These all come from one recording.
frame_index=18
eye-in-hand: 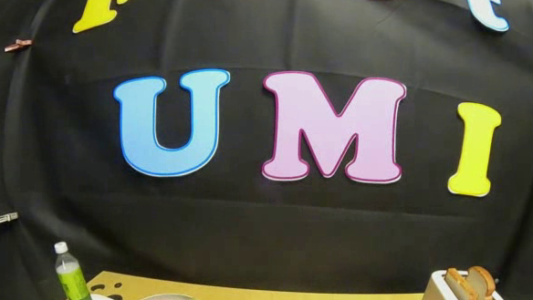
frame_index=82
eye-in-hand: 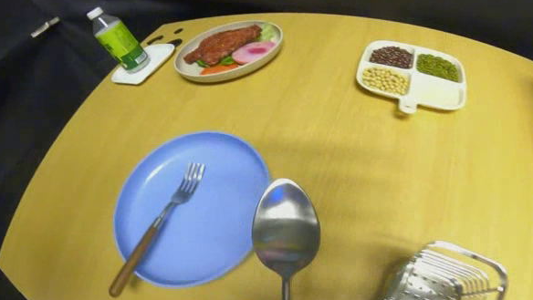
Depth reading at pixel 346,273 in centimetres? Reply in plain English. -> The depth is 25.2 cm.
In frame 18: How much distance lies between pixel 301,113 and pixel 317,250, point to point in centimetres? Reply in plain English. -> 41.8 cm
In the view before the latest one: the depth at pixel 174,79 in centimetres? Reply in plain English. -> Maybe 78.9 cm.
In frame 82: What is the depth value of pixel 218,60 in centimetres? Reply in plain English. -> Looks like 50.8 cm.
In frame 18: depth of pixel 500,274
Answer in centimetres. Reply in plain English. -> I'd estimate 71.4 cm.
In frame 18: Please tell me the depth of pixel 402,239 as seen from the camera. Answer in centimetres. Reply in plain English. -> 73.3 cm from the camera.
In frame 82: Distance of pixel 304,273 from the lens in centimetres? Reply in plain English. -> About 26.2 cm.
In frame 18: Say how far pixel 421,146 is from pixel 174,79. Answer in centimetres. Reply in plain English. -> I get 69.4 cm.
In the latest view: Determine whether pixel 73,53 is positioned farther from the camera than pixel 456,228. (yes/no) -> yes
